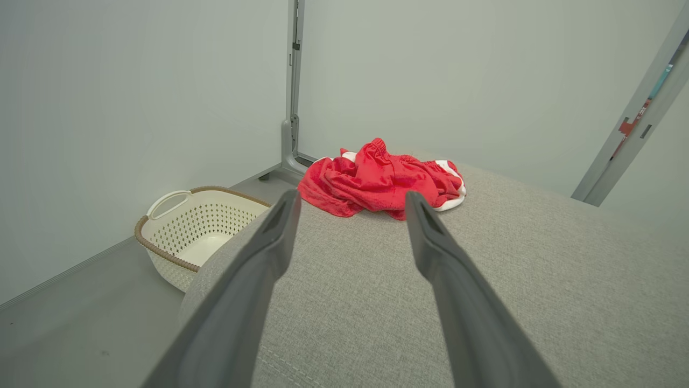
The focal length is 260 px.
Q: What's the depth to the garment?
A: 33.9 cm
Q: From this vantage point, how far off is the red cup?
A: Red cup not visible
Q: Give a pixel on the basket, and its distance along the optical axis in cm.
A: (199, 231), 71.4 cm
